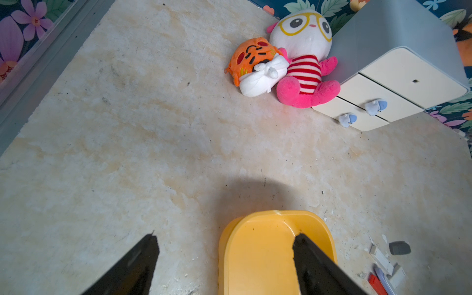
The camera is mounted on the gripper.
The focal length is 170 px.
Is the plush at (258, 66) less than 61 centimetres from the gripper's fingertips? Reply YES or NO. YES
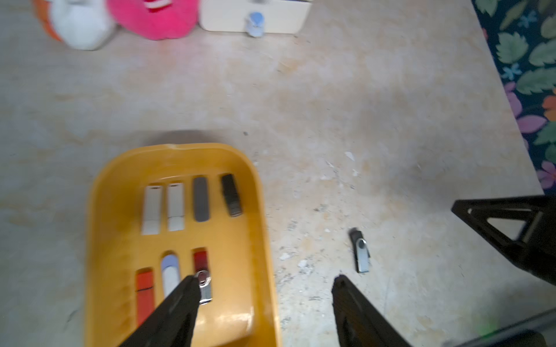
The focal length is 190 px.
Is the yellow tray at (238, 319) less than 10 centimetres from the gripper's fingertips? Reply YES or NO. NO
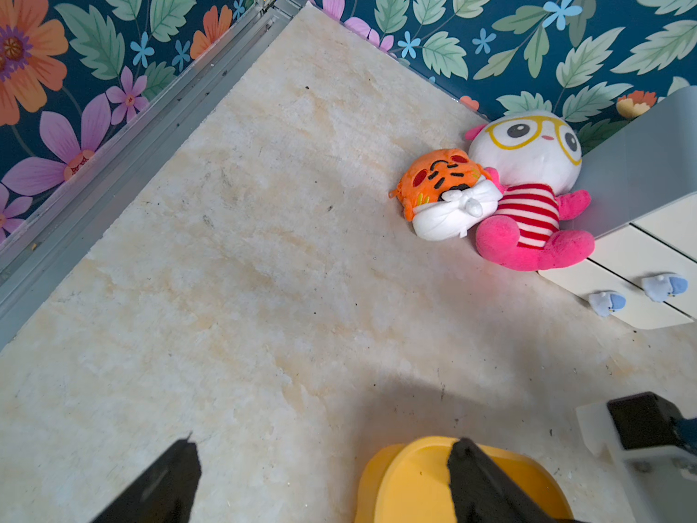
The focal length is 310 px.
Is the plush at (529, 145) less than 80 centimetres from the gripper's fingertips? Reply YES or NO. YES
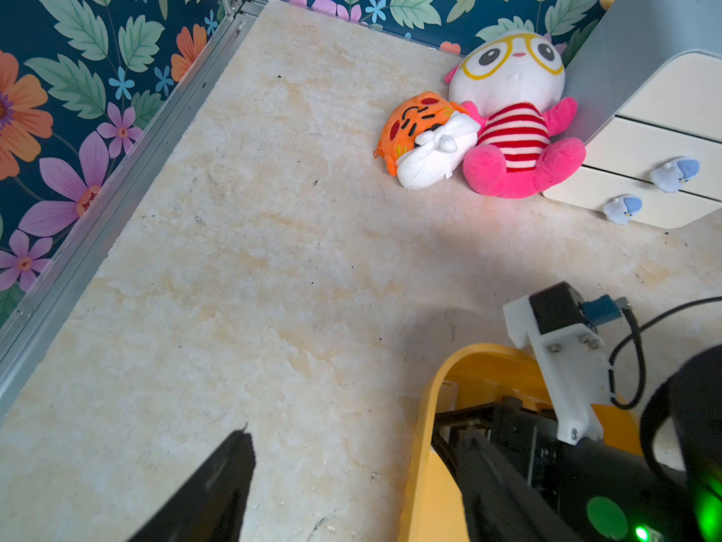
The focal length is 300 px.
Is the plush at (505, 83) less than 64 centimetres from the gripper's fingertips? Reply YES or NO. YES
